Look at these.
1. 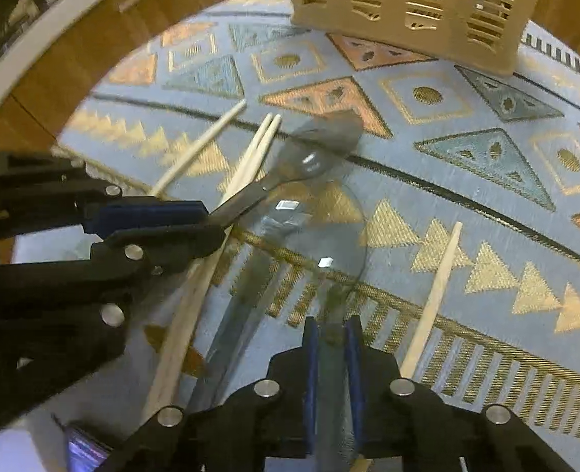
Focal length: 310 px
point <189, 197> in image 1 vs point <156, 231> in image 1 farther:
point <189, 197> in image 1
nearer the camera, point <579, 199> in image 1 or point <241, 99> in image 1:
point <579, 199> in image 1
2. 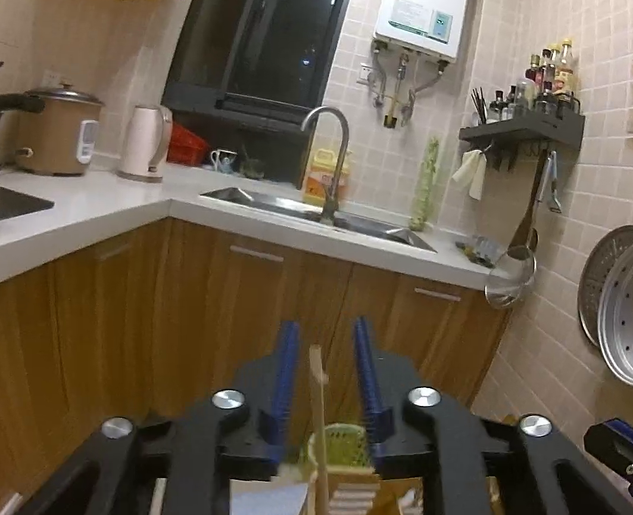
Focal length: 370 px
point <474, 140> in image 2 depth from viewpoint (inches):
45
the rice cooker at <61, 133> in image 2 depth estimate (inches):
31
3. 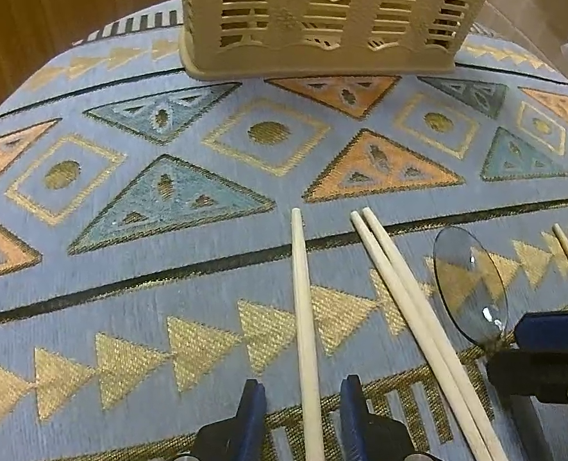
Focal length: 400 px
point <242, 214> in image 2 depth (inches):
37
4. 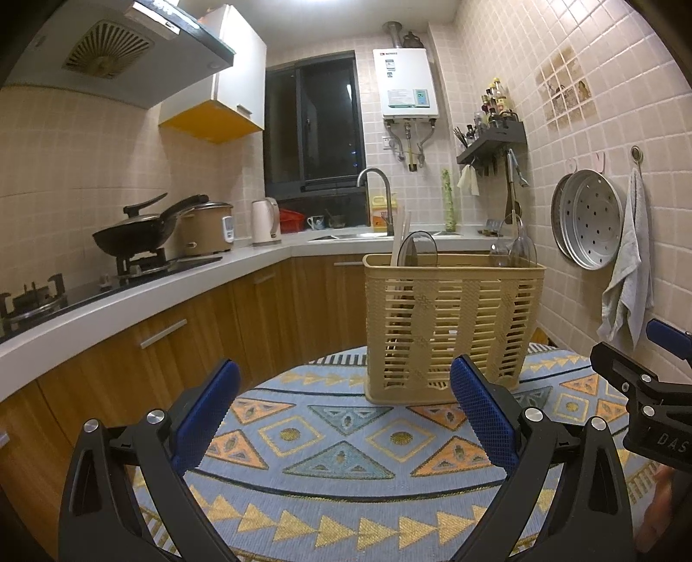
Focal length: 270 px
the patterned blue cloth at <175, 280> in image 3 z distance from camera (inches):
6
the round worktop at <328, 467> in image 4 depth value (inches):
7
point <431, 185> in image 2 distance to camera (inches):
57
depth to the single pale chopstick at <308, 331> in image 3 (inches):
5
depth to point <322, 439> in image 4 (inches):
8
